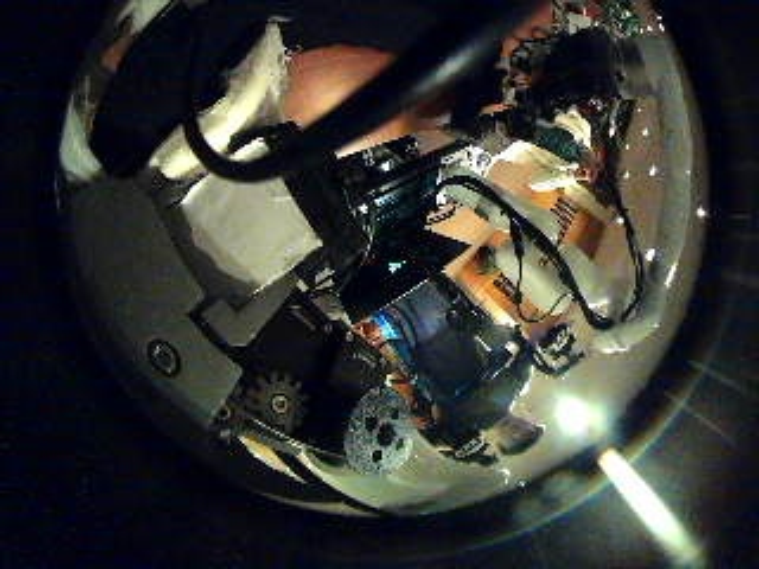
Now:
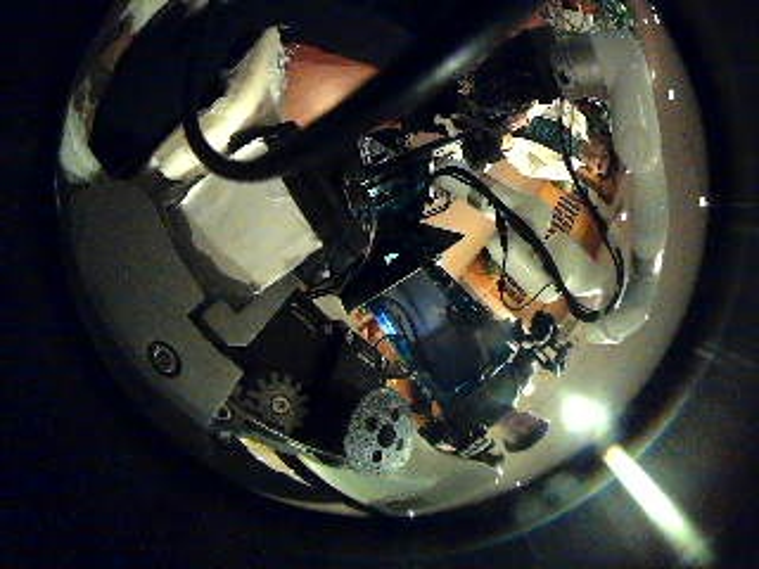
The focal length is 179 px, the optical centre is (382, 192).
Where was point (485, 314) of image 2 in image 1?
[484, 318]
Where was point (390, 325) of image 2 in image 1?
[389, 328]
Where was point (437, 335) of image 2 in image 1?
[437, 339]
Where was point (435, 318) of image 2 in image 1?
[434, 322]
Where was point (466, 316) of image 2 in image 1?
[465, 320]
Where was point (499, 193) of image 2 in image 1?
[511, 202]
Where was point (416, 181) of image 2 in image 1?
[421, 187]
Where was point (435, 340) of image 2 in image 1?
[434, 343]
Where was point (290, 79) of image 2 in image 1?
[292, 79]
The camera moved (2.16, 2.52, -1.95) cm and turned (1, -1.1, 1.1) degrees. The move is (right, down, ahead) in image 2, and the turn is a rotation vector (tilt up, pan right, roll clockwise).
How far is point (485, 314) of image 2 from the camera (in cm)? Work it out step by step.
In image 1: (484, 318)
Lens distortion: too large to triangulate
Depth by eye ≈ 59.0 cm
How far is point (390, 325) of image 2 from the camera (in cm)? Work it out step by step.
In image 1: (389, 328)
Lens distortion: too large to triangulate
Depth by eye ≈ 61.4 cm
